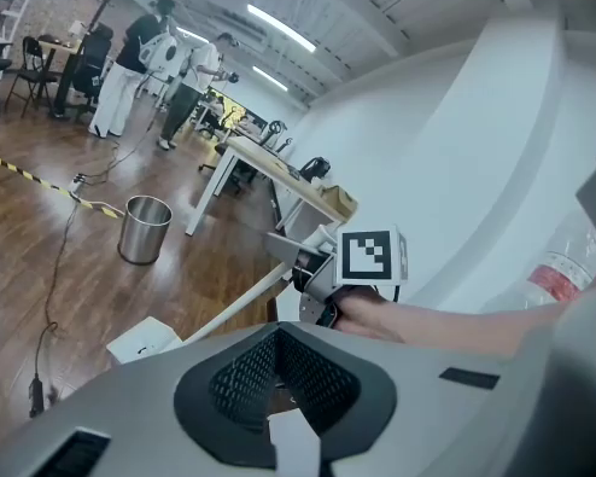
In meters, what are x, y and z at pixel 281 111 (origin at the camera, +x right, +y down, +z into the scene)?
(-0.420, -3.748, 4.643)

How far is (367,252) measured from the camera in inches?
7.33

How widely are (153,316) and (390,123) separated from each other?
7.113 ft

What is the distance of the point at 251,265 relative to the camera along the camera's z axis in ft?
4.700

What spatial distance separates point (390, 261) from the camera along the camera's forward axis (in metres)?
0.176

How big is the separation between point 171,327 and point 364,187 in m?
1.516

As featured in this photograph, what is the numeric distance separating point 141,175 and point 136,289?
1.179 metres

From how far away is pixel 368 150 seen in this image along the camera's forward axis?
4.935 feet

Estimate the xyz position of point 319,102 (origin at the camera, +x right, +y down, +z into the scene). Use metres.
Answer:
(0.662, -3.786, 4.304)

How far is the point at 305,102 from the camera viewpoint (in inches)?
177.96

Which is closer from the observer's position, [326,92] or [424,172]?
[424,172]

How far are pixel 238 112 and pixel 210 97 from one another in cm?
89.4

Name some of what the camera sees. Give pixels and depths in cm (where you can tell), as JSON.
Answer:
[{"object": "dustpan", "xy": [144, 339], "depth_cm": 53.5}, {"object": "handle", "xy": [241, 300]}]

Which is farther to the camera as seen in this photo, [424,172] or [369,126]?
[369,126]

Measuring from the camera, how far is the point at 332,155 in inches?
82.16

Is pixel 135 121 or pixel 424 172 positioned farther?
pixel 135 121

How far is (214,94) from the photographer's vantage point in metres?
3.930

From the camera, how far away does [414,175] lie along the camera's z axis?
713 mm
